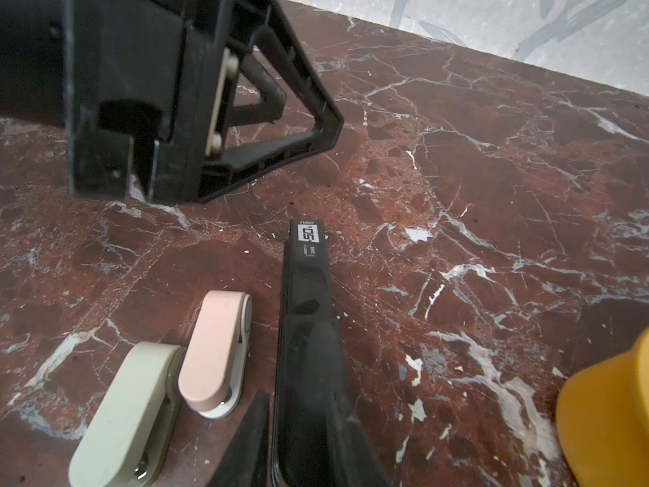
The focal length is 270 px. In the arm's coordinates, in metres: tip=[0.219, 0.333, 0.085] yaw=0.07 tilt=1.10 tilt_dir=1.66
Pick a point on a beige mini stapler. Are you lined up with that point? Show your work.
Beige mini stapler: pixel (122, 449)
Spot straight below the gripper: (291, 402)
Offset right in the picture ≈ -0.075 m
Offset up in the picture ≈ -0.011 m
Picture right, in the arm's axes = (cos(yaw), sin(yaw)) = (cos(0.07), sin(0.07)) = (0.998, 0.070)
Picture up, in the arm's axes = (-sin(yaw), cos(yaw)) = (-0.070, 0.998)
Move = offset right × picture right + offset up × picture up = -0.075 × (0.998, 0.070) + (-0.011) × (-0.070, 0.998) = (-0.074, -0.016) m
Goal = tip + move = (0.219, 0.333) + (-0.074, -0.016) = (0.145, 0.317) m
Distance to move = √((-0.074)² + (-0.016)²) = 0.076 m
Lined up (within 0.02 m)? 0.076 ≥ 0.02, so no
